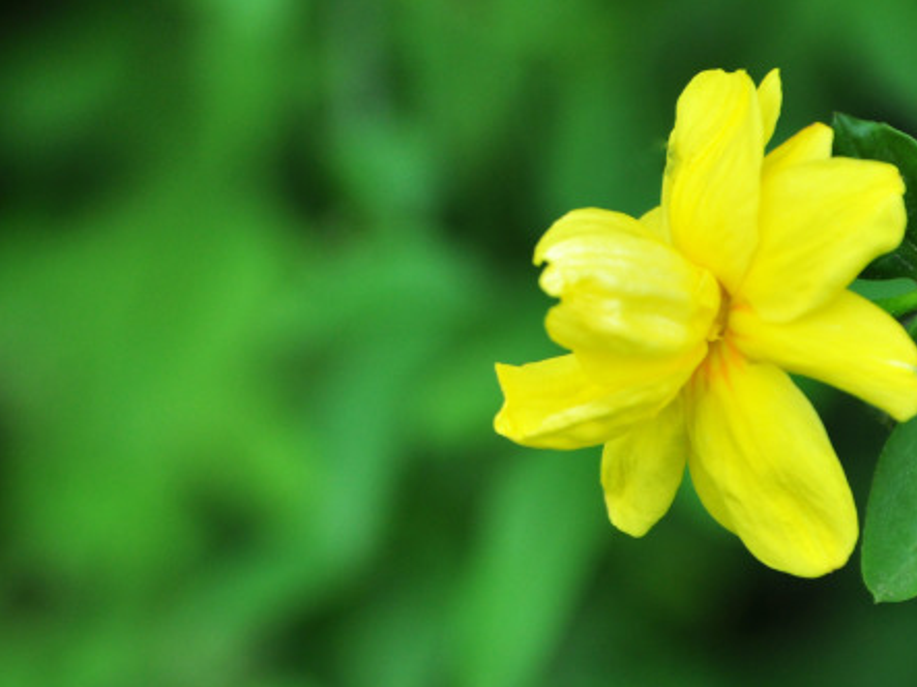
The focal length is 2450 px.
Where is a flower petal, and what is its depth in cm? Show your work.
Location: (766, 466)
Edges: (711, 356), (826, 574)
Size in pixels = sqrt((826 - 711)^2 + (574 - 356)^2) = 246 px
Physical size ≈ 2.1 cm
Depth = focal length * physical size / size in pixels = 2450 * 2.1 / 246 = 20.9 cm
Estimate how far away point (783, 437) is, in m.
0.21
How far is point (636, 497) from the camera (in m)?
0.21
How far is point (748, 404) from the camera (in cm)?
21.0
